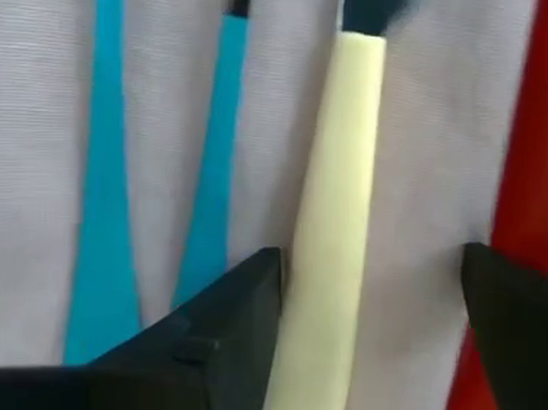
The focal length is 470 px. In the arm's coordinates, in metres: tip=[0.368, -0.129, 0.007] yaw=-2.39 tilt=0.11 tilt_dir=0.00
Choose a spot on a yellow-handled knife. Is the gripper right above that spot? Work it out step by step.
Yellow-handled knife: pixel (332, 199)
Where the gripper would land: (372, 263)
Error right in the picture ≈ -0.009 m
Error up in the picture ≈ 0.018 m
Picture right, in the arm's axes = (cos(yaw), sin(yaw)) = (cos(-2.39), sin(-2.39)) = (-0.731, -0.683)
Picture up, in the arm's axes = (-sin(yaw), cos(yaw)) = (0.683, -0.731)
Move = error right × picture right + error up × picture up = -0.009 × (-0.731, -0.683) + 0.018 × (0.683, -0.731) = (0.019, -0.007) m
New position = tip + move = (0.368, -0.129) + (0.019, -0.007) = (0.387, -0.136) m
Distance to move = √(0.019² + (-0.007)²) = 0.02025 m
Lined up (within 0.02 m)? 0.02025 ≥ 0.02, so no
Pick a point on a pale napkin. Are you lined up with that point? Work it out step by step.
Pale napkin: pixel (10, 139)
Where the gripper would land: (372, 263)
Error right in the picture ≈ -0.073 m
Error up in the picture ≈ 0.030 m
Picture right, in the arm's axes = (cos(yaw), sin(yaw)) = (cos(-2.39), sin(-2.39)) = (-0.731, -0.683)
Picture up, in the arm's axes = (-sin(yaw), cos(yaw)) = (0.683, -0.731)
Move = error right × picture right + error up × picture up = -0.073 × (-0.731, -0.683) + 0.030 × (0.683, -0.731) = (0.074, 0.028) m
New position = tip + move = (0.368, -0.129) + (0.074, 0.028) = (0.442, -0.101) m
Distance to move = √(0.074² + 0.028²) = 0.079 m
Lined up (within 0.02 m)? 0.079 ≥ 0.02, so no
